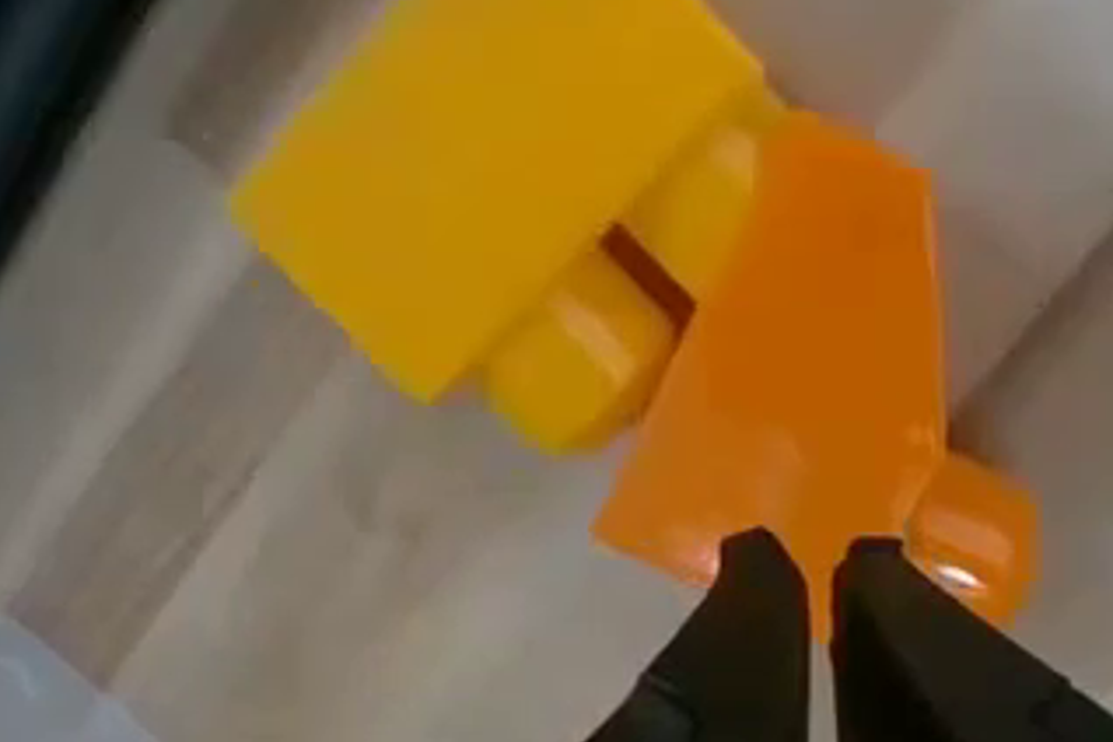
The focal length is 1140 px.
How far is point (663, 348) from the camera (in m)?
0.15
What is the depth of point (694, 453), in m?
0.15
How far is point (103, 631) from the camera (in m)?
0.20
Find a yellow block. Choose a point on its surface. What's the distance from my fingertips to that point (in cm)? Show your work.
Where the fingertips would meet: at (822, 587), depth ≈ 11.0 cm
Yellow block: at (547, 64), depth ≈ 13.6 cm
Ahead = object depth − fingertip depth = 13.6 − 11.0 = 2.6 cm
Right of the fingertips ≈ -3.0 cm
Down from the fingertips ≈ -5.8 cm
Straight-line distance = √(ahead² + right² + down²) = √(2.6² + (-3.0)² + (-5.8)²) = 7.0 cm
